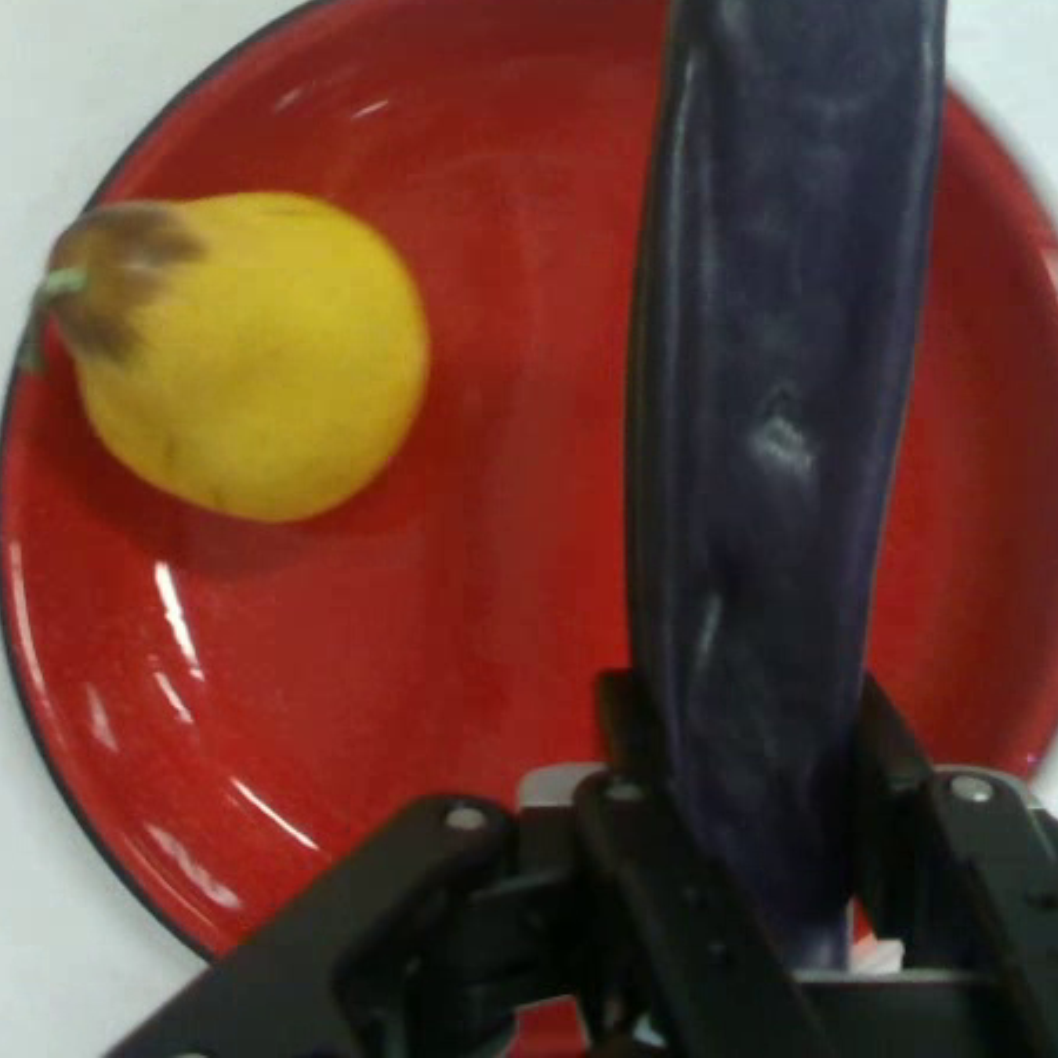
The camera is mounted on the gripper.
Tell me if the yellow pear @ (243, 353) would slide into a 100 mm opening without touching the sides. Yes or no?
yes
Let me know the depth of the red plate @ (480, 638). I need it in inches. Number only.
13.2
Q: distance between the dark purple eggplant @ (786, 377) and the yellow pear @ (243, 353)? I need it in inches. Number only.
5.8
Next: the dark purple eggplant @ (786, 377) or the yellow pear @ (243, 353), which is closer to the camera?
dark purple eggplant
